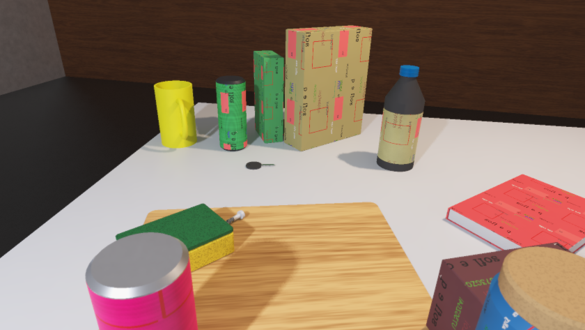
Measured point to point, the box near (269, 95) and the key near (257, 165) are 146 mm apart.
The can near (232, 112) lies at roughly 690 mm from the camera.
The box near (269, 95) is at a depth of 726 mm.
